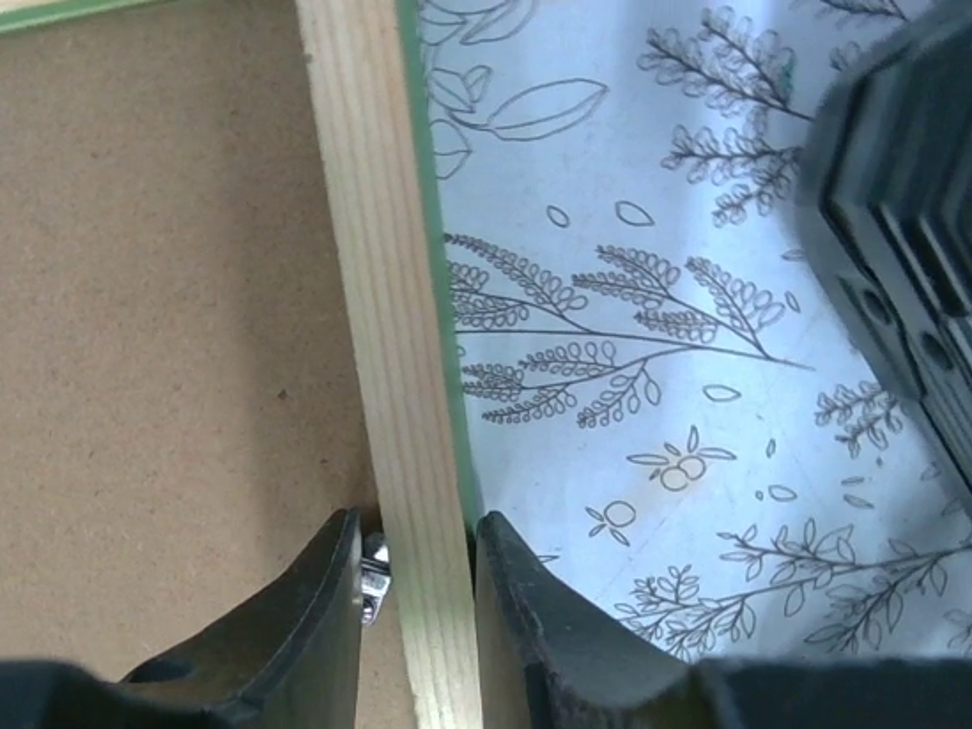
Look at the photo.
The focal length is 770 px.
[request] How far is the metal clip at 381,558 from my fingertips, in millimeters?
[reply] 10
